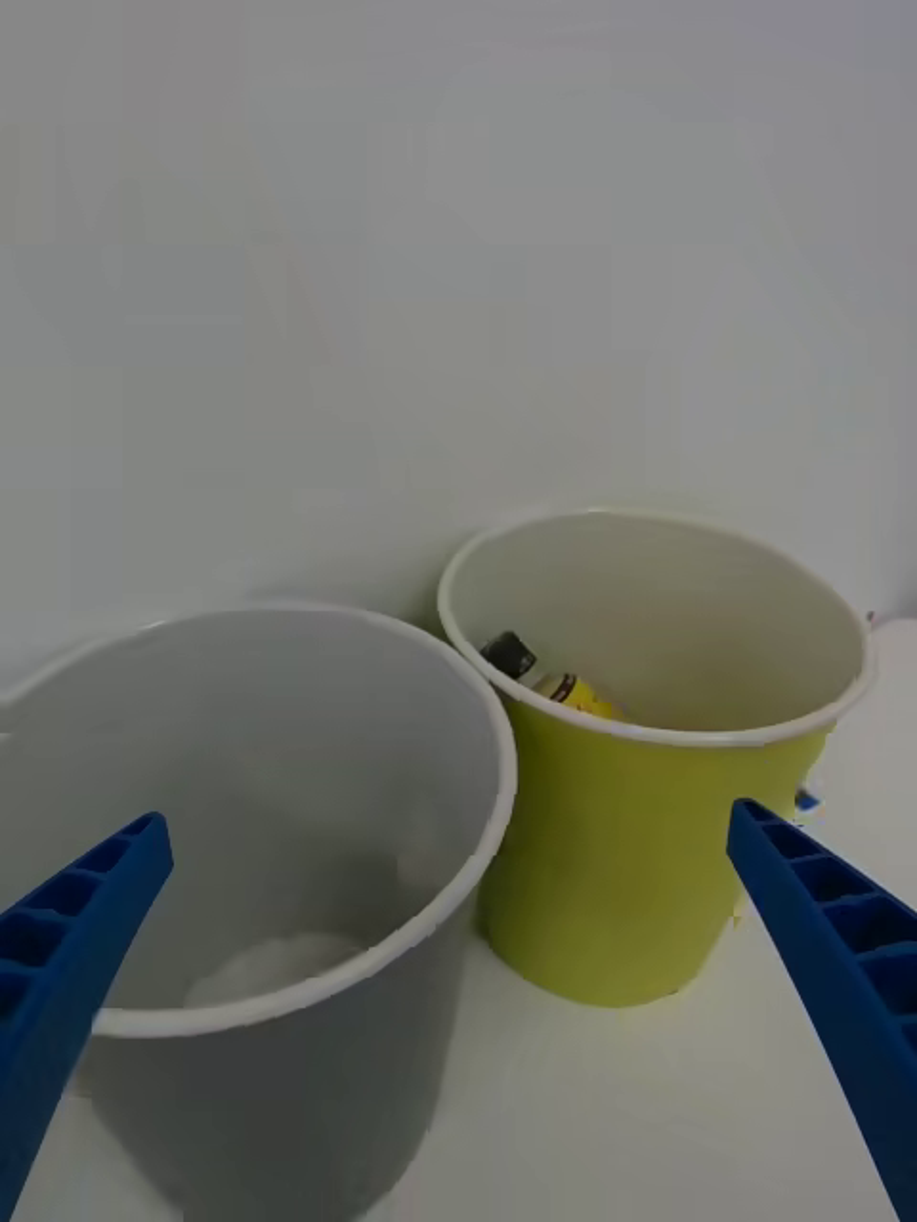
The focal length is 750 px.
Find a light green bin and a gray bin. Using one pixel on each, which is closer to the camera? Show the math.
Light green bin: pixel (650, 898), depth ≈ 36.0 cm
Gray bin: pixel (287, 898), depth ≈ 44.2 cm
Depths: 36.0 < 44.2
Closer: light green bin
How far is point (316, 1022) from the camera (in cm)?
20.9
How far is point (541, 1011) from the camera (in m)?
0.429
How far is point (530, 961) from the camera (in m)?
0.432
